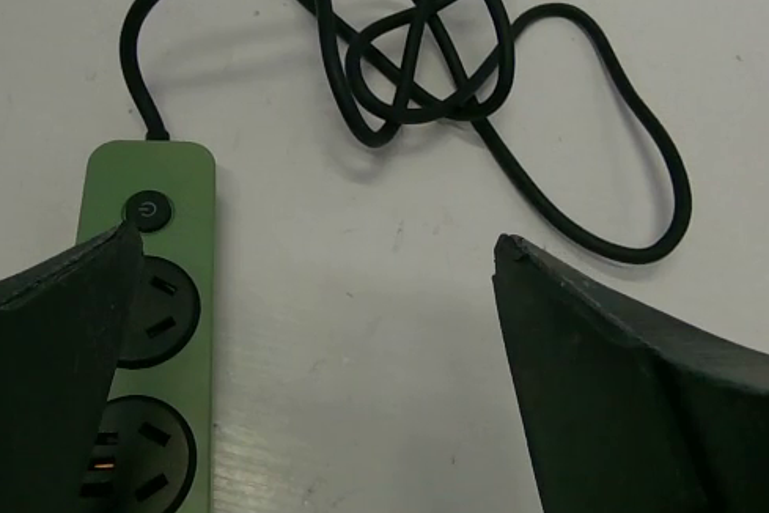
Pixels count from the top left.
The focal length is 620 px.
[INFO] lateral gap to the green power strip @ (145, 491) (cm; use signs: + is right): -4.6
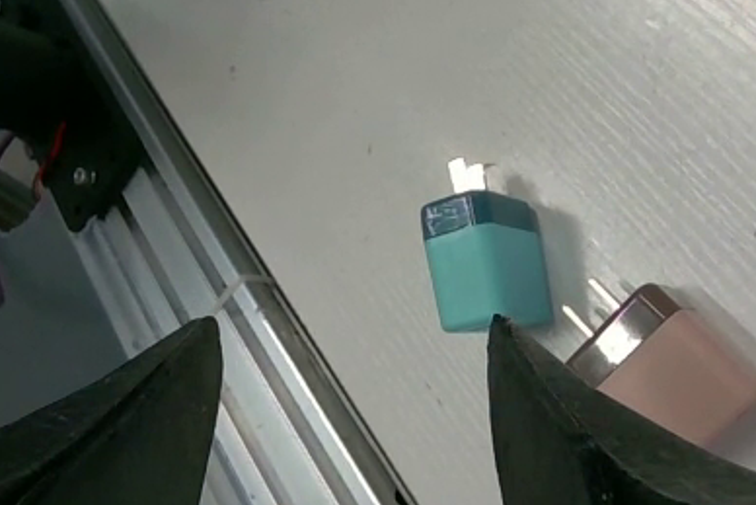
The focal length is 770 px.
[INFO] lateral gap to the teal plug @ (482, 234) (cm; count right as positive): +3.9
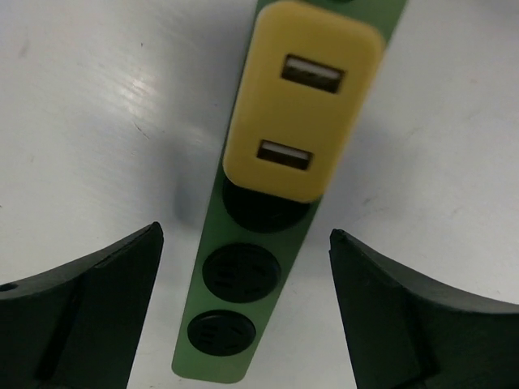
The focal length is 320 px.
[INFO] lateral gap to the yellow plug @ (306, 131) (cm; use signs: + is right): +1.8
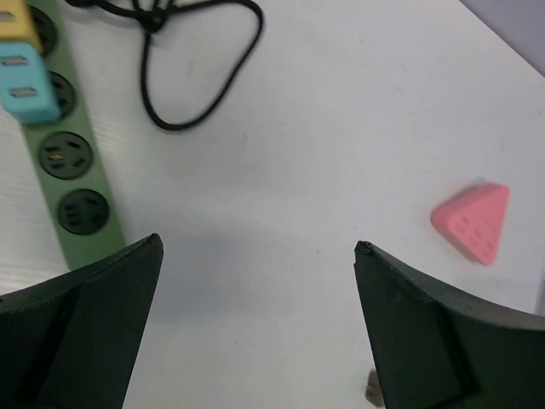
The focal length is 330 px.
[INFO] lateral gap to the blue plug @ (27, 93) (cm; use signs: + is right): -14.3
